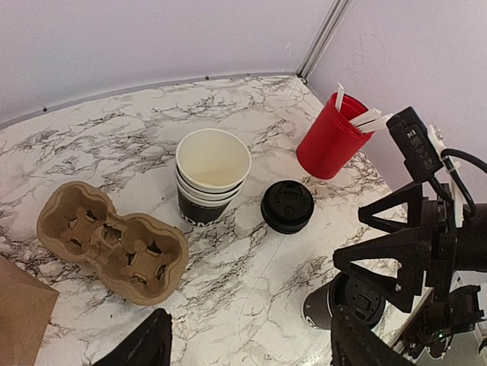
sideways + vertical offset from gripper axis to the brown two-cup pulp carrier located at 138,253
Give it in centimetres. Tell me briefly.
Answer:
Shift 15.0 centimeters left and 12.5 centimeters down.
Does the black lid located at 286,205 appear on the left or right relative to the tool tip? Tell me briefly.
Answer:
My answer: right.
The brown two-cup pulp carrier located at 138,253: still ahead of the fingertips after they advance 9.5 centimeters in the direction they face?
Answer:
yes
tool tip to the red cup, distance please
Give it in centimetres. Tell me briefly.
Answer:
I estimate 41.1 centimeters.
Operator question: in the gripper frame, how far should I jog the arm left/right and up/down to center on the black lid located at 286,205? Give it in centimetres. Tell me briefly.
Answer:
The gripper should go 6.1 centimeters right and 11.4 centimeters down.
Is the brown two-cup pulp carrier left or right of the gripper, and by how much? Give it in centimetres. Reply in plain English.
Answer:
15.0 centimeters left to line up with the brown two-cup pulp carrier.
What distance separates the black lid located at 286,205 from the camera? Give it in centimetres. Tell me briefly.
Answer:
42.0 centimeters, roughly.
